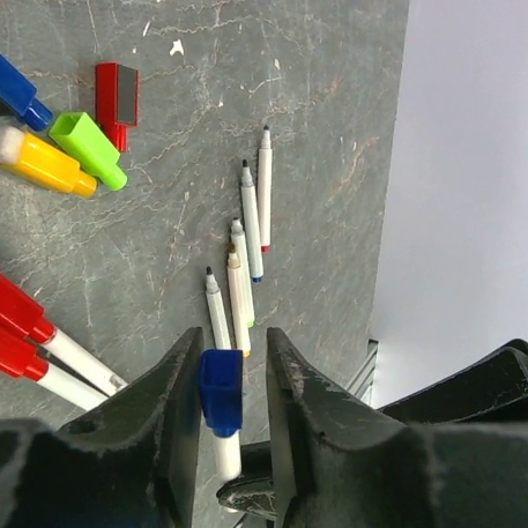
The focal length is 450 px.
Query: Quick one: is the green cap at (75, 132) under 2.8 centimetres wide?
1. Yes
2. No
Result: 1.
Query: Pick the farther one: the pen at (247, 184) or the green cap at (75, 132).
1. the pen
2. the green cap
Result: 1.
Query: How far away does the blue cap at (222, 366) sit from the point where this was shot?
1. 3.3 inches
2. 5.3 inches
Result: 2.
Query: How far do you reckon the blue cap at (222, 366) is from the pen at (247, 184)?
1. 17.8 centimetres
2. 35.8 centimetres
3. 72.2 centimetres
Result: 1.
